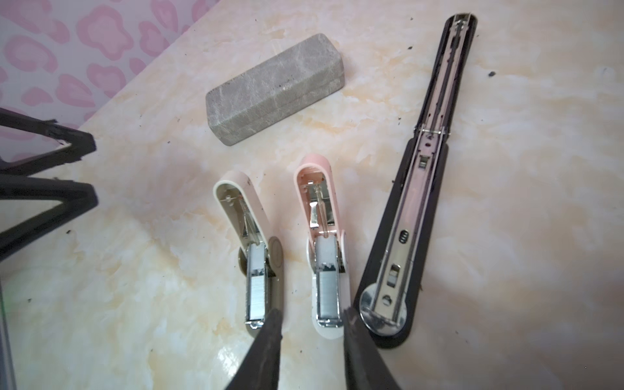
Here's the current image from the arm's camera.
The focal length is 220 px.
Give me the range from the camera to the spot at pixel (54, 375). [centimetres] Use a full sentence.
From the lens, the spot at pixel (54, 375) is about 19.3 cm away.
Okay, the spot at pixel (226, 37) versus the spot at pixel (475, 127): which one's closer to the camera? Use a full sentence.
In the comparison between the spot at pixel (226, 37) and the spot at pixel (475, 127), the closer to the camera is the spot at pixel (475, 127).
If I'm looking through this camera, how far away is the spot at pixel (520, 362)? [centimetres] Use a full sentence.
The distance between the lens and the spot at pixel (520, 362) is 11.8 cm.
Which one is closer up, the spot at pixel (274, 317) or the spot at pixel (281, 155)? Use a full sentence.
Between the spot at pixel (274, 317) and the spot at pixel (281, 155), the one that comes first in depth is the spot at pixel (274, 317).
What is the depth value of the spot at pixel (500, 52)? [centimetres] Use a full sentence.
In this image, the depth of the spot at pixel (500, 52) is roughly 21.6 cm.
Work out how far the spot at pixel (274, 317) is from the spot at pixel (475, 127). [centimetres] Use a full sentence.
The real-world distance between the spot at pixel (274, 317) and the spot at pixel (475, 127) is approximately 21.1 cm.
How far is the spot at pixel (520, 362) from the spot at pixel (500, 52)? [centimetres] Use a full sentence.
Between the spot at pixel (520, 362) and the spot at pixel (500, 52), the distance is 25.0 cm.
